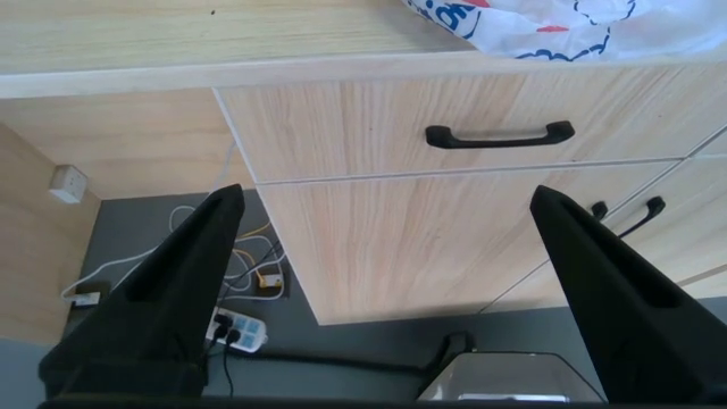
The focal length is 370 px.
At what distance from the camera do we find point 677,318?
0.254 feet

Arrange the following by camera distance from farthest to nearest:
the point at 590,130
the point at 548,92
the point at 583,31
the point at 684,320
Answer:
the point at 590,130 > the point at 548,92 > the point at 583,31 > the point at 684,320

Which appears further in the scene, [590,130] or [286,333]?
[286,333]

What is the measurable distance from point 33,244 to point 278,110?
0.996 m

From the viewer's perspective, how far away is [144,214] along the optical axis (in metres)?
1.117

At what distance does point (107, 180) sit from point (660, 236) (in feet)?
4.258

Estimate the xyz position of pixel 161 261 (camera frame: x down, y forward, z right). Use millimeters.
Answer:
(13, 90, -48)

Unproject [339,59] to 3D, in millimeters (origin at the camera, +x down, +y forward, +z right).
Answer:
(-93, 234, -14)

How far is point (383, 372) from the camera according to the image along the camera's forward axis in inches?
38.67

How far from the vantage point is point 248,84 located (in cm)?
24.1

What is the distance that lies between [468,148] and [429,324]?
2.719ft

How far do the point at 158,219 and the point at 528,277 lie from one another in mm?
1011

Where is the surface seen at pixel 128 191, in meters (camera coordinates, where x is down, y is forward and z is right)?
(-0.051, 1.115, -0.693)

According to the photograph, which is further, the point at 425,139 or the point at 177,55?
the point at 425,139

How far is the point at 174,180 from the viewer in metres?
1.084

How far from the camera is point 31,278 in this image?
0.901 metres

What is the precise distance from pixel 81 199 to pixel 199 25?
3.388 feet

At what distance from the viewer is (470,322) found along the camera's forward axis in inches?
41.60

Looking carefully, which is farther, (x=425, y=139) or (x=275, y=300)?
(x=275, y=300)

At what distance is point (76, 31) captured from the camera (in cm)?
23.8

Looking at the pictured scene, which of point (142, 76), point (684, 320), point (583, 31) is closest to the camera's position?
point (684, 320)

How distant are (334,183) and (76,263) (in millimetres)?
1027

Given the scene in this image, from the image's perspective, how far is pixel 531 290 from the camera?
0.842m
